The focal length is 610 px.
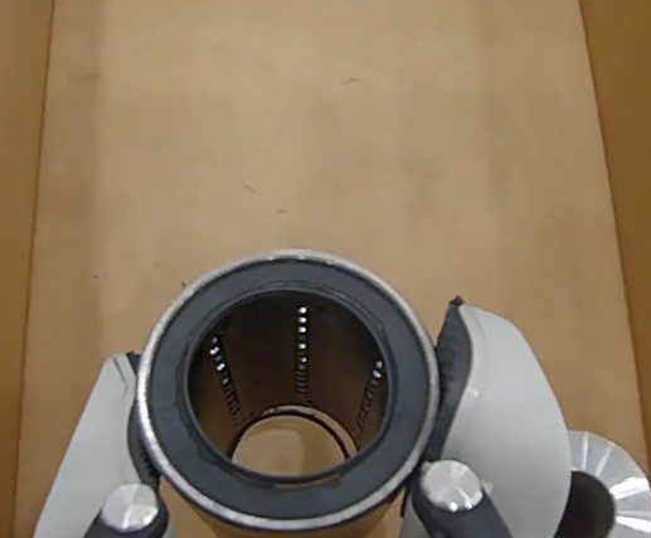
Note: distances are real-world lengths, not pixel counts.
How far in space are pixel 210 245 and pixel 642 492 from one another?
0.147m

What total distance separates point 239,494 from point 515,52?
0.685 ft

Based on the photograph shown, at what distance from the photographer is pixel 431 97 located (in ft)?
0.761

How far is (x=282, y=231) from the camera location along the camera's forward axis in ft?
0.688

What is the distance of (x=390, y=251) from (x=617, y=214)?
0.084m

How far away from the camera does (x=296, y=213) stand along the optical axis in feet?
0.696

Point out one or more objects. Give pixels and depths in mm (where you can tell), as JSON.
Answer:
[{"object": "linear bearing", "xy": [286, 396]}, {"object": "silver flanged disc", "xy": [596, 509], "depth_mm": 139}]

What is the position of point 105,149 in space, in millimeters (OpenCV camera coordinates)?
(-78, -41, 214)

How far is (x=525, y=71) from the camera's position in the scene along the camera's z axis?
239 millimetres

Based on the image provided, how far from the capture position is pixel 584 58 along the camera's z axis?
0.244m

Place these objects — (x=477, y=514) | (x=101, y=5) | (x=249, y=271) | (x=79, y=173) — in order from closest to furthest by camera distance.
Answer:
(x=477, y=514) → (x=249, y=271) → (x=79, y=173) → (x=101, y=5)

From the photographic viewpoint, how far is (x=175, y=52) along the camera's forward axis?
0.753 feet

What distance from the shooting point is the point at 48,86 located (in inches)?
8.69

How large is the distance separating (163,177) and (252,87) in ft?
0.154

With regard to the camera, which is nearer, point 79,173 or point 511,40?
point 79,173

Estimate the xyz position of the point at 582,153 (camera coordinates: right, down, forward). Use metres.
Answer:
(0.093, -0.042, 0.230)

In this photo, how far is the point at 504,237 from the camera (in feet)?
0.707

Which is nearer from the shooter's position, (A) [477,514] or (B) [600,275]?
(A) [477,514]
